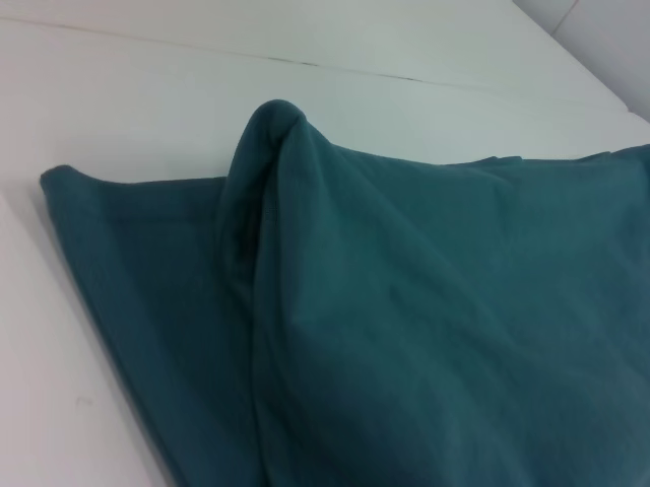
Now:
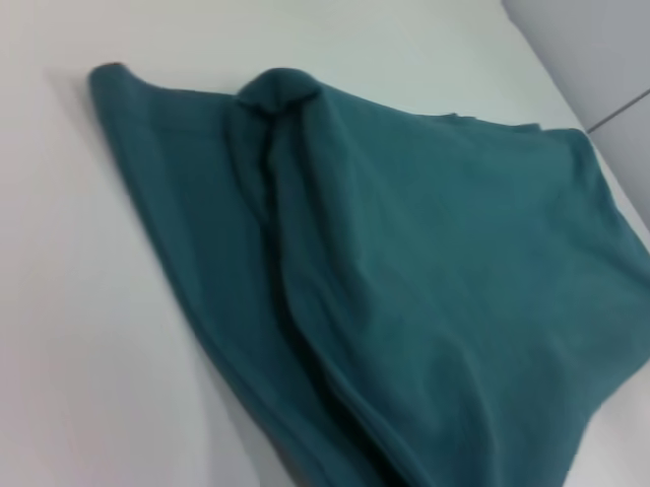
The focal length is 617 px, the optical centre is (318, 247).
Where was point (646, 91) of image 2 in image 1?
out of view
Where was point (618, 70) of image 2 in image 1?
out of view
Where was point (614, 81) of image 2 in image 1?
out of view
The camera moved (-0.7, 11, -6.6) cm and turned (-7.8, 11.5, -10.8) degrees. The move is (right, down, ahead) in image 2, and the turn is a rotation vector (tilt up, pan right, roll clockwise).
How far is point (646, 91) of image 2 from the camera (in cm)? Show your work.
Same point in image 1: out of view, so can't triangulate
Estimated depth ≈ 89.0 cm
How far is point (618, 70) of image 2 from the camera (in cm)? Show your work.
Same point in image 1: out of view, so can't triangulate
Estimated depth ≈ 91.1 cm
